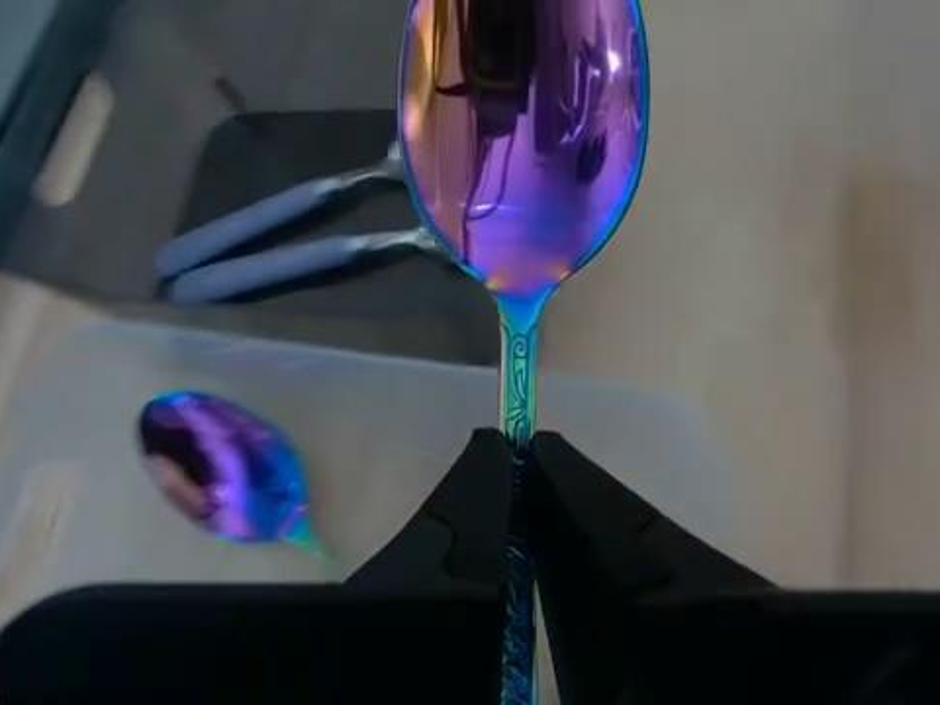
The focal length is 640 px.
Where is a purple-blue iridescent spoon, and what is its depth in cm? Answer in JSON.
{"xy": [220, 457], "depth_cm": 21.0}
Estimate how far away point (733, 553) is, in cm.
20.5
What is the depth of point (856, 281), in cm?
22.8
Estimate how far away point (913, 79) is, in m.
0.251
